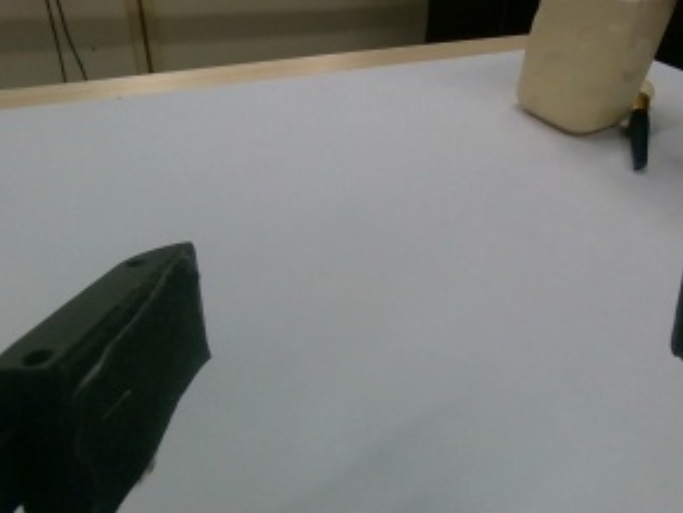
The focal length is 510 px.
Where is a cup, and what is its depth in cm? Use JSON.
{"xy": [594, 53], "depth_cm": 37.9}
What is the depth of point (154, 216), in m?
0.27
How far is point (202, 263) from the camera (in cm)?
24.9
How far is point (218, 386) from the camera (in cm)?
19.5
